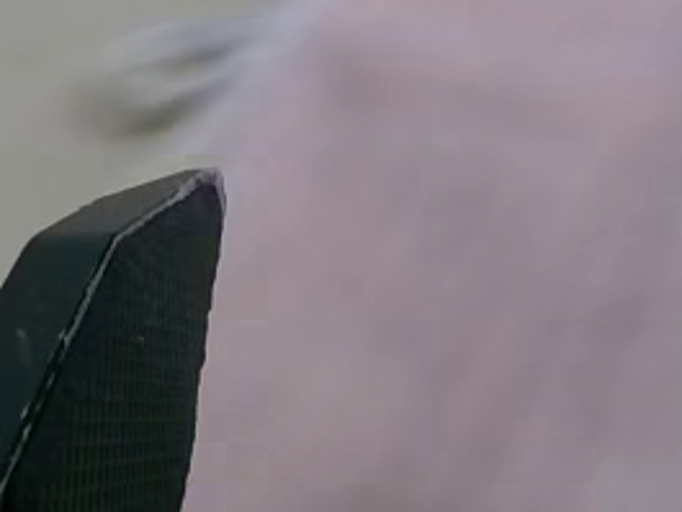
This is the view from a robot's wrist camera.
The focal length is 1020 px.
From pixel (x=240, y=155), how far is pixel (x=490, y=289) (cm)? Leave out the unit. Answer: 5.7
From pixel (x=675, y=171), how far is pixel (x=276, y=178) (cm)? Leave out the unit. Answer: 7.8
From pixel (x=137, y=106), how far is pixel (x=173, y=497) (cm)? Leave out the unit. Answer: 14.2
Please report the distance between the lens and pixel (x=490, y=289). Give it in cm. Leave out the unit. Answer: 18.2
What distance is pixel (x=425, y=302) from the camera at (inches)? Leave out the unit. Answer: 7.2
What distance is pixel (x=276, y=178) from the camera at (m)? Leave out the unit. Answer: 0.200
